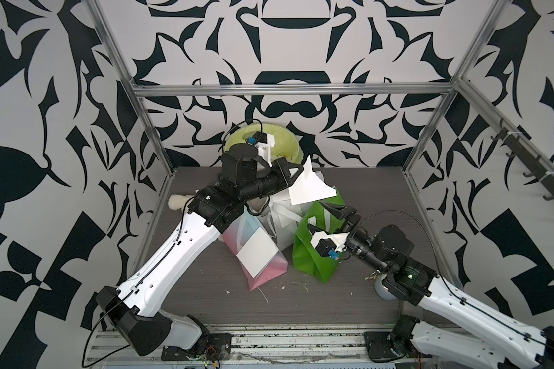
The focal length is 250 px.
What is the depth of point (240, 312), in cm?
81.9
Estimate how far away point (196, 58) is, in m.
0.888
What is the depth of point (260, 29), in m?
0.823
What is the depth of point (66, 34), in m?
0.682
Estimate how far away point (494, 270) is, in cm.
68.1
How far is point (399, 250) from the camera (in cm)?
48.1
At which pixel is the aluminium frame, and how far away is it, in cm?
(348, 339), 76.7 cm
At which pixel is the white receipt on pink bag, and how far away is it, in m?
(257, 252), 0.783 m
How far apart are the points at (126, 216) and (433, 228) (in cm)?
125.1
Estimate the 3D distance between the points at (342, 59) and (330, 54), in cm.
4.8
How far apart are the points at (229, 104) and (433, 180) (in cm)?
93.1
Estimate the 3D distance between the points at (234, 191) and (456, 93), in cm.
97.7
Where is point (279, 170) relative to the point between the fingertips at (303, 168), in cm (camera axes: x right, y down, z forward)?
-6.1, 1.3, -8.6
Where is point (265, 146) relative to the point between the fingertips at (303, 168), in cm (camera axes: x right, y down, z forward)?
-9.4, -4.9, -5.0
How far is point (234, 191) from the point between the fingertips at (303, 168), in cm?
22.2
